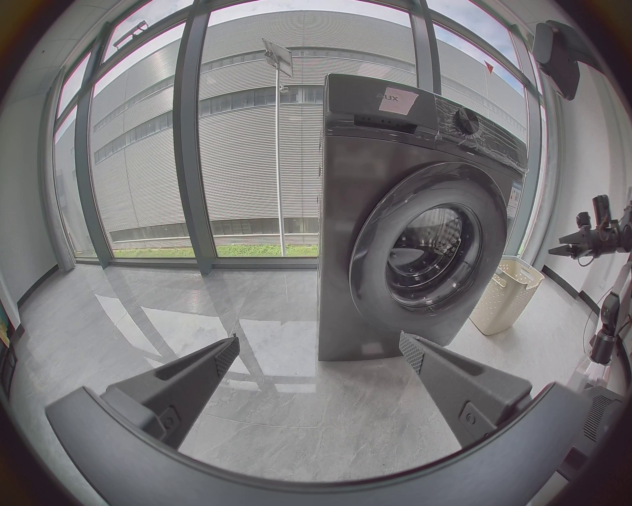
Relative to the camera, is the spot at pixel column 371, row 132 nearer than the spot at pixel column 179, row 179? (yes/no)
Yes.
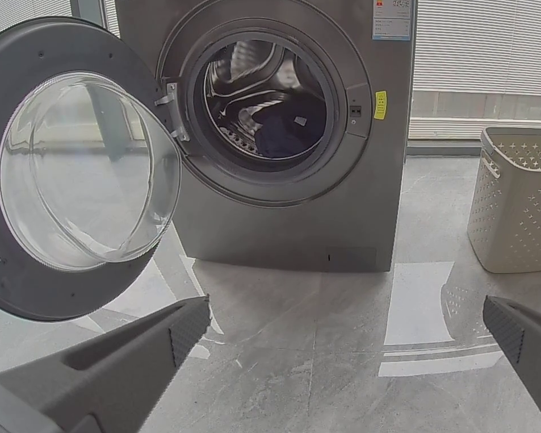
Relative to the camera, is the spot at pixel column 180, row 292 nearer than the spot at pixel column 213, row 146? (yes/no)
No.
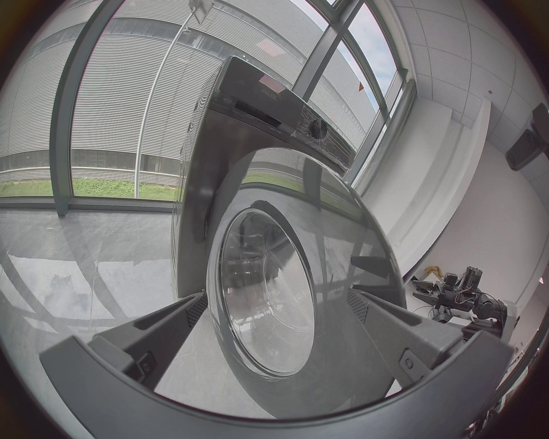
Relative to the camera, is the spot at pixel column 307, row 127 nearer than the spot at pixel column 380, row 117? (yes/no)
Yes.
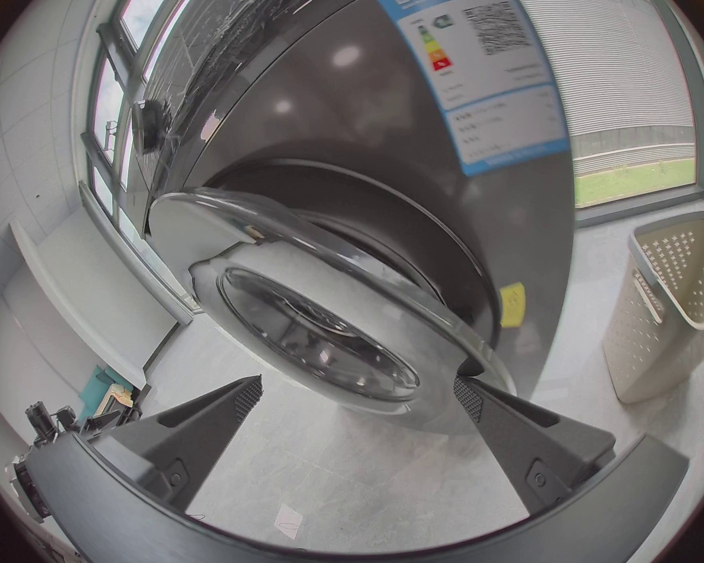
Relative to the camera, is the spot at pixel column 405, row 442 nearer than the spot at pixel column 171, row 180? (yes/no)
No.
